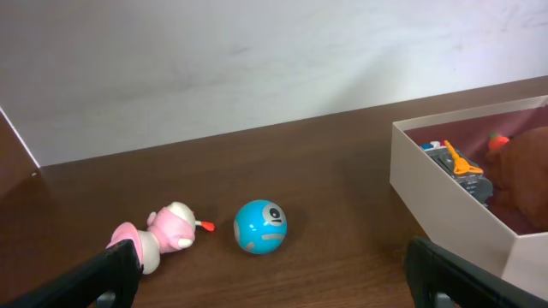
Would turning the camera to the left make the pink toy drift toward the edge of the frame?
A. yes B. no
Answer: B
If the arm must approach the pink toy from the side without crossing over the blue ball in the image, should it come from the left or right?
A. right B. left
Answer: B
